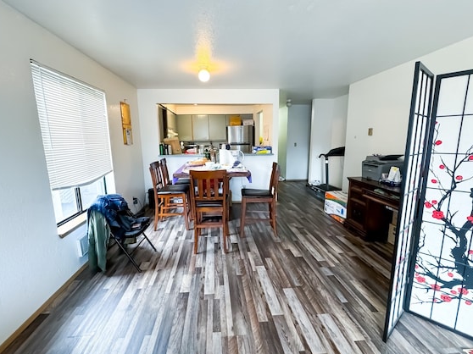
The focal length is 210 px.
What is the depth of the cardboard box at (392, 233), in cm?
273.2
